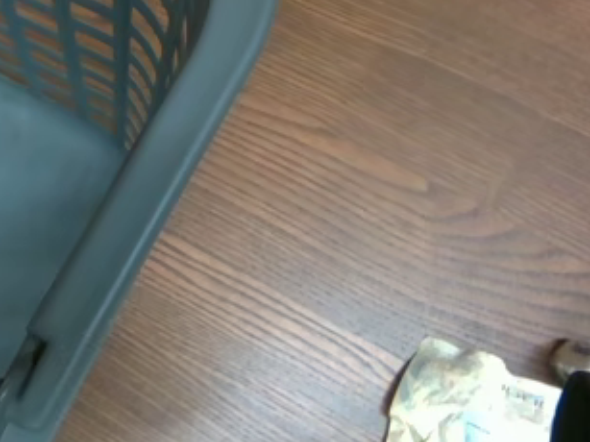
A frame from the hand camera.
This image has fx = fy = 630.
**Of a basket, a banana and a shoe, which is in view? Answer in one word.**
Basket

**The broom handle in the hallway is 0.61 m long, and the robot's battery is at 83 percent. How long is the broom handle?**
The broom handle is 0.61 m long.

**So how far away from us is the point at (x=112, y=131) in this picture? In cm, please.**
~39.9 centimetres

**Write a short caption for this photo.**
A grey plastic basket and a crumpled, pale wrapper lie on a brown wood-grain surface.

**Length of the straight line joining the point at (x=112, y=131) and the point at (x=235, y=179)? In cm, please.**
~9.3 centimetres

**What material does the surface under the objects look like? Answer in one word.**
Wood

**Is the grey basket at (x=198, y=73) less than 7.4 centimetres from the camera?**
nope

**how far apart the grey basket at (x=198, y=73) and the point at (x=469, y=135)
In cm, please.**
~36.3 centimetres

